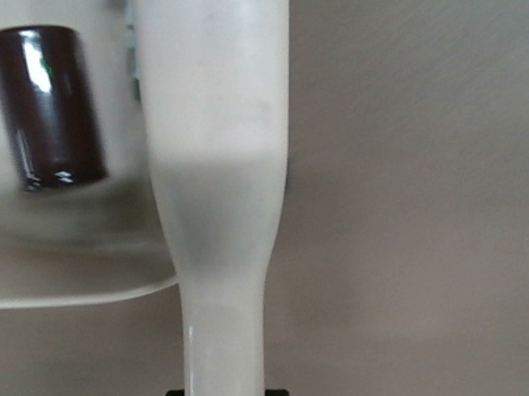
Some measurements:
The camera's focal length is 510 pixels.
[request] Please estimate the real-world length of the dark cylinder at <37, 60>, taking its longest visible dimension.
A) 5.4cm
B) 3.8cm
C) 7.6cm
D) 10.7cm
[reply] A
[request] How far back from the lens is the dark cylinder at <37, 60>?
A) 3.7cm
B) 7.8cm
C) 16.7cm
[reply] C
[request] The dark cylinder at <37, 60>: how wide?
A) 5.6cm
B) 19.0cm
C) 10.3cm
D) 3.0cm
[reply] D
